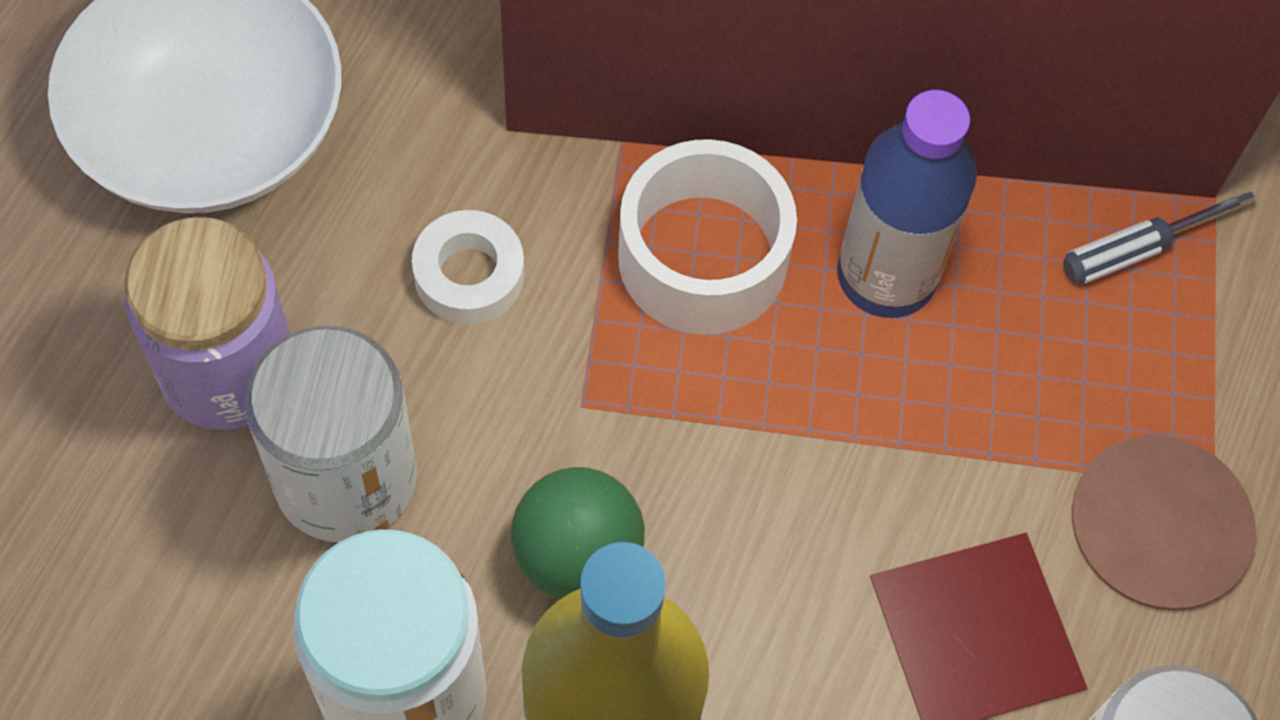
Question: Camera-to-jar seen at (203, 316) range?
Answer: 95.3 centimetres.

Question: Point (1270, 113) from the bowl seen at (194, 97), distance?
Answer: 61.3 centimetres.

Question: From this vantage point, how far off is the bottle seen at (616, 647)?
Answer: 72.8 centimetres.

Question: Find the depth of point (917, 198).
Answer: 97.8 centimetres.

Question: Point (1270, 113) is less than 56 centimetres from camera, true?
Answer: No.

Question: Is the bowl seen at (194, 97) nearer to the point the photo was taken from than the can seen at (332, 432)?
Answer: No.

